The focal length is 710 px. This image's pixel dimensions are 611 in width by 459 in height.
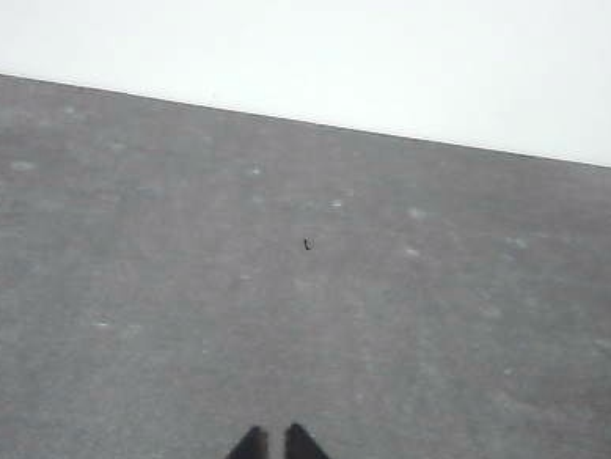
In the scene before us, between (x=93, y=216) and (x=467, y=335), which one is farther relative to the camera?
(x=93, y=216)

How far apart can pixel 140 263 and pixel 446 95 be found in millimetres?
420

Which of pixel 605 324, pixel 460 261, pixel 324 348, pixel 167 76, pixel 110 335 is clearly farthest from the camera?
pixel 167 76

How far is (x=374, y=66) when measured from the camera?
2.350ft

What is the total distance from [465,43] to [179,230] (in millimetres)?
380

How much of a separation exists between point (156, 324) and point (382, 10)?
435mm

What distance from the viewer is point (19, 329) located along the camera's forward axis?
0.35 metres

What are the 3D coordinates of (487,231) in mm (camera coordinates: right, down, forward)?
(143, 2, 570)

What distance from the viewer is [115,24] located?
0.68 meters

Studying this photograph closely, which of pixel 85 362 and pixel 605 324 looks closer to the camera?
pixel 85 362

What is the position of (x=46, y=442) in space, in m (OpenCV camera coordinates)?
(-0.107, 0.088, 0.287)

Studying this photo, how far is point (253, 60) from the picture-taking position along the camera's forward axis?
704mm

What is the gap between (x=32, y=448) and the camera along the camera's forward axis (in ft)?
0.93

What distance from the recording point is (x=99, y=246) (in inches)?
17.32

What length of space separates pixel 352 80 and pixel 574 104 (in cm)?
22.9

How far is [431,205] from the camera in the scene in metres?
0.60

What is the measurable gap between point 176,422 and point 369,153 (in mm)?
429

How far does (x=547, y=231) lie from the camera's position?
0.59 meters

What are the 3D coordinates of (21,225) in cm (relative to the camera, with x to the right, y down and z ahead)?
(-17.9, -0.2, 44.5)

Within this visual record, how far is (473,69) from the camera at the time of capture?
72.5cm

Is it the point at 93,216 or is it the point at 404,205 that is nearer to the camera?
the point at 93,216

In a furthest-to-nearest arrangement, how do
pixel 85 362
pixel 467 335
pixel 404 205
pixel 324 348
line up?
pixel 404 205 > pixel 467 335 > pixel 324 348 > pixel 85 362

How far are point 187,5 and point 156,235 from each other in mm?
299
